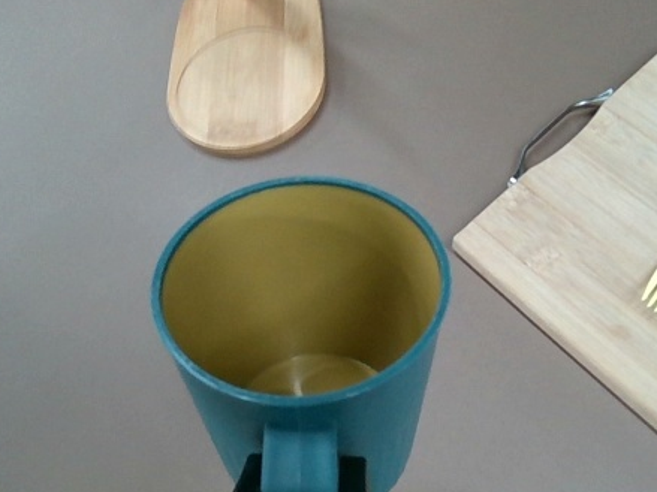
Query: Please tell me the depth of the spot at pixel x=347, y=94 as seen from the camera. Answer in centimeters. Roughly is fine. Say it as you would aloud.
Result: fifty centimetres
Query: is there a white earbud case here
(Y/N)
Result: N
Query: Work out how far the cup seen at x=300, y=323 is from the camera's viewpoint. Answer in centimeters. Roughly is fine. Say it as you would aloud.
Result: twenty-two centimetres
